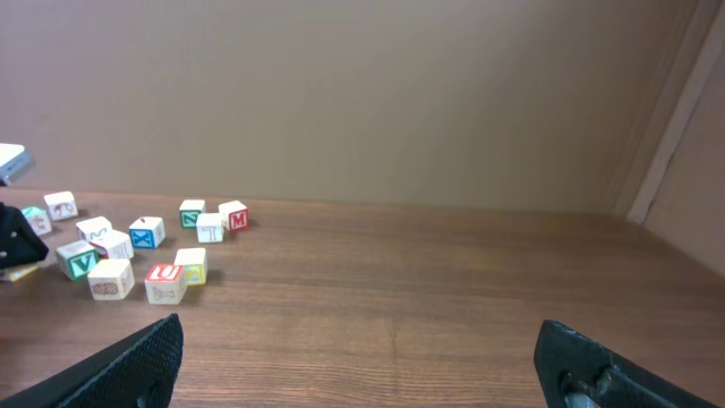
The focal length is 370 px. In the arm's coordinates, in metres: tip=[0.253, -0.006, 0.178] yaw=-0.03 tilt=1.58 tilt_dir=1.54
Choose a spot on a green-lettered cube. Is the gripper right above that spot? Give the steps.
Green-lettered cube: at (76, 255)
Where the gripper would land: below the picture
Offset right in the picture ≈ -0.297 m
Offset up in the picture ≈ 0.264 m
Picture right, in the arm's axes = (cos(yaw), sin(yaw)) = (cos(-0.03), sin(-0.03)) = (1.000, -0.030)
Picture up, in the arm's axes = (-sin(yaw), cos(yaw)) = (0.030, 1.000)
Move = offset right · picture right + offset up · picture up = -0.297 · (1.000, -0.030) + 0.264 · (0.030, 1.000) = (-0.289, 0.273) m
New position = tip + move = (0.253, -0.006) + (-0.289, 0.273) = (-0.036, 0.267) m
Length of the move = √((-0.289)² + 0.273²) = 0.398 m
Lined up (within 0.02 m)? 0.398 ≥ 0.02, so no
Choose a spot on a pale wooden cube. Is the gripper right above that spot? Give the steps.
Pale wooden cube: at (111, 281)
Where the gripper would land: below the picture
Offset right in the picture ≈ -0.239 m
Offset up in the picture ≈ 0.231 m
Picture right, in the arm's axes = (cos(yaw), sin(yaw)) = (cos(-0.03), sin(-0.03)) = (1.000, -0.030)
Picture up, in the arm's axes = (-sin(yaw), cos(yaw)) = (0.030, 1.000)
Move = offset right · picture right + offset up · picture up = -0.239 · (1.000, -0.030) + 0.231 · (0.030, 1.000) = (-0.232, 0.238) m
New position = tip + move = (0.253, -0.006) + (-0.232, 0.238) = (0.021, 0.232) m
Length of the move = √((-0.232)² + 0.238²) = 0.332 m
Lined up (within 0.02 m)? 0.332 ≥ 0.02, so no
